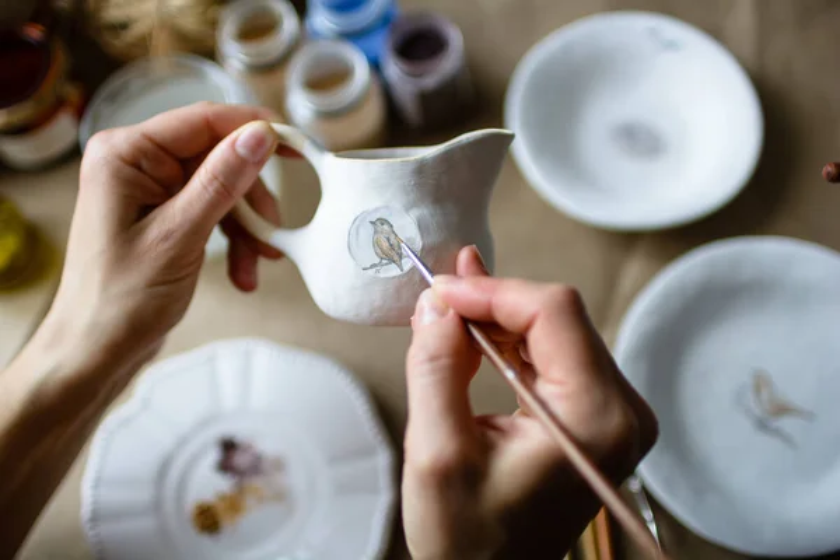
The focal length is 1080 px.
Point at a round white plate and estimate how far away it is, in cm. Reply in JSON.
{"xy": [634, 121], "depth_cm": 66.1}
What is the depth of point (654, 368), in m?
0.599
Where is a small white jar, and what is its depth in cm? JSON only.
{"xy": [336, 97], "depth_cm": 62.0}
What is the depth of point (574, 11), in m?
0.701
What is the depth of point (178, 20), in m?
0.680
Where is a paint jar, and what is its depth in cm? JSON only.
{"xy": [427, 70], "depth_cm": 63.7}
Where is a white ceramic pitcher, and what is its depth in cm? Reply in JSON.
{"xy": [381, 212], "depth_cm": 47.9}
